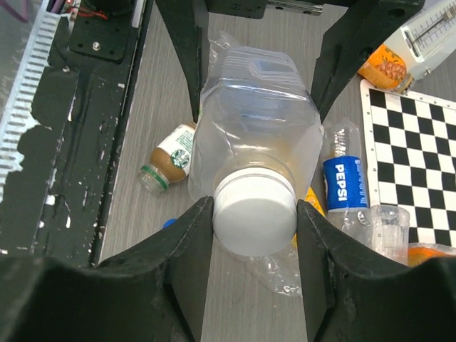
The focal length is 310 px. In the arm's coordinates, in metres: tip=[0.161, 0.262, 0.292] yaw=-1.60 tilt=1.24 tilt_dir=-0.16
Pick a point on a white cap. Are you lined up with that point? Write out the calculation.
White cap: at (254, 206)
Where the gripper would land if it went straight down: (254, 206)
Offset right in the picture ≈ -0.005 m
Offset up in the picture ≈ -0.004 m
Picture right, in the arm's axes = (cos(yaw), sin(yaw)) = (cos(-1.60), sin(-1.60)) = (-0.029, -1.000)
Picture up, in the arm's axes = (-sin(yaw), cos(yaw)) = (1.000, -0.029)
Move = offset right × picture right + offset up × picture up = -0.005 × (-0.029, -1.000) + (-0.004) × (1.000, -0.029) = (-0.004, 0.005) m
Goal = tip + move = (0.161, 0.262) + (-0.004, 0.005) = (0.157, 0.267) m
Distance to move = √((-0.004)² + 0.005²) = 0.006 m
Lined up (within 0.02 m)? 0.006 < 0.02, so yes
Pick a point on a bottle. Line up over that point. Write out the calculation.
Bottle: at (258, 137)
Where the gripper would land if it went straight down: (254, 206)
Offset right in the picture ≈ 0.002 m
Offset up in the picture ≈ 0.038 m
Picture right, in the arm's axes = (cos(yaw), sin(yaw)) = (cos(-1.60), sin(-1.60)) = (-0.029, -1.000)
Picture up, in the arm's axes = (-sin(yaw), cos(yaw)) = (1.000, -0.029)
Move = offset right × picture right + offset up × picture up = 0.002 × (-0.029, -1.000) + 0.038 × (1.000, -0.029) = (0.038, -0.003) m
Goal = tip + move = (0.161, 0.262) + (0.038, -0.003) = (0.199, 0.259) m
Distance to move = √(0.038² + (-0.003)²) = 0.038 m
Lined up already (within 0.02 m)? 0.038 ≥ 0.02, so no
